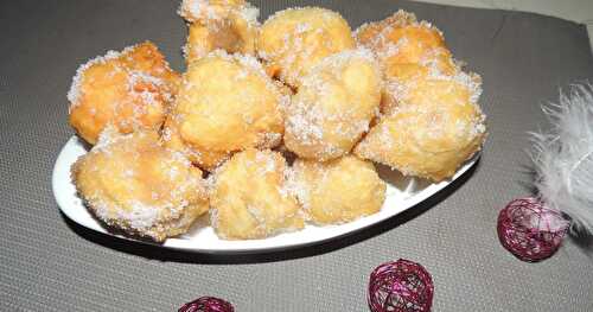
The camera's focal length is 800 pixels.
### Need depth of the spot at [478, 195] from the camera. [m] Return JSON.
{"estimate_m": 0.49}

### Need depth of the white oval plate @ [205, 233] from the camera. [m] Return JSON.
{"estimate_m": 0.42}

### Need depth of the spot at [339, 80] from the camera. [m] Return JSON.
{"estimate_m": 0.40}

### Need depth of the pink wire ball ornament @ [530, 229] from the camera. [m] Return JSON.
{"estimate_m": 0.46}

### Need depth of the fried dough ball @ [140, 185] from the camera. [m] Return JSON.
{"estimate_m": 0.39}

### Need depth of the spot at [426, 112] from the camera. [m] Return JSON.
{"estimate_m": 0.41}

